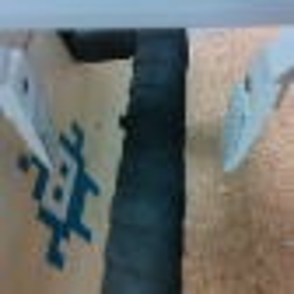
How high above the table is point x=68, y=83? ~138 millimetres.
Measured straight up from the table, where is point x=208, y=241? ~0 millimetres.
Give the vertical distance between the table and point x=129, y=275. ~159 millimetres.
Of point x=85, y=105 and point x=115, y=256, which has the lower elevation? Point x=85, y=105.
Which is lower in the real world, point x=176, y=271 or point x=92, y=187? Point x=92, y=187.
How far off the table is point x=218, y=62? ~0 millimetres.
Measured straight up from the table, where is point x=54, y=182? ~126 millimetres.
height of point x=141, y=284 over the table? ~158 millimetres.
